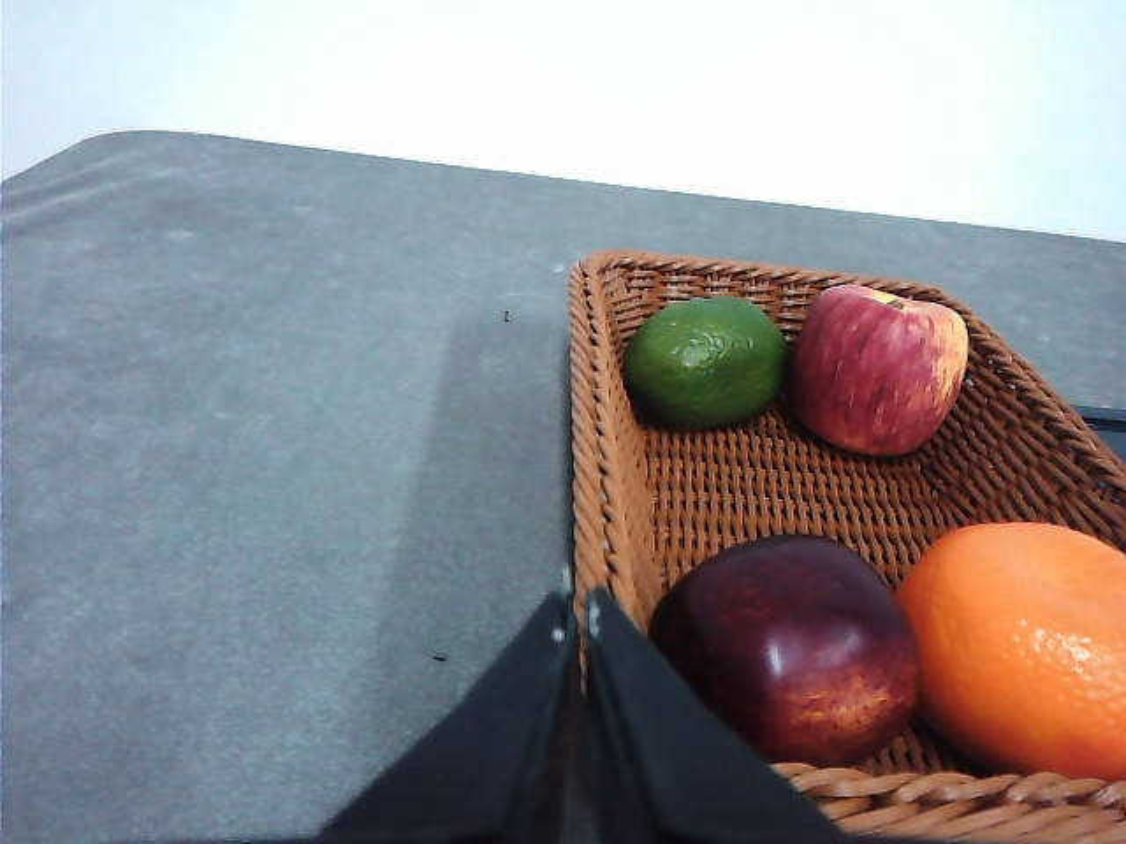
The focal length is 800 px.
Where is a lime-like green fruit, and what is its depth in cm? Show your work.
Pixel: (706, 361)
Edge pixels: (625, 363), (783, 363)
Span in pixels = 783 - 625 = 158 px
Physical span ≈ 7.1 cm
Depth = focal length * physical span / span in pixels = 800 * 7.1 / 158 = 35.9 cm
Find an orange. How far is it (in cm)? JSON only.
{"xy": [1021, 646], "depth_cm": 20.3}
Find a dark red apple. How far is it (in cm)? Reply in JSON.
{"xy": [790, 644], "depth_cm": 19.0}
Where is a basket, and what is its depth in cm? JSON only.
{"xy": [775, 475], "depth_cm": 34.4}
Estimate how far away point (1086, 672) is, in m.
0.20
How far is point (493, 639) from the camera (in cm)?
26.5
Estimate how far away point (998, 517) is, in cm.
31.3
